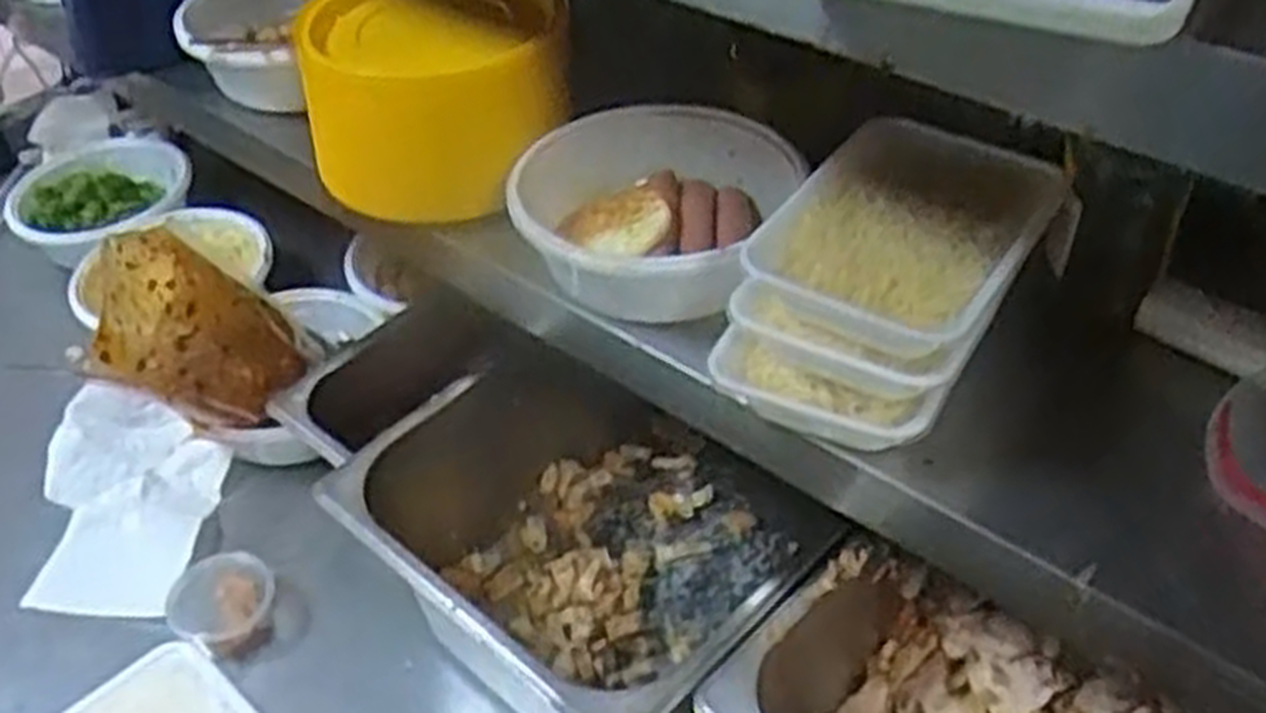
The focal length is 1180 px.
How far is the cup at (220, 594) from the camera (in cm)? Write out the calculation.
Opposite edges: (166, 600), (273, 600)
Real span ≈ 7.4 cm
Apparent span = 273 - 166 = 107 px
Distance = focal length × real span / apparent span = 1180 × 7.4 / 107 = 81.6 cm
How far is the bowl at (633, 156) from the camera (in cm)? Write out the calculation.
Opposite edges: (507, 179), (804, 179)
Real span ≈ 17.2 cm
Apparent span = 804 - 507 = 297 px
Distance = focal length × real span / apparent span = 1180 × 17.2 / 297 = 68.3 cm
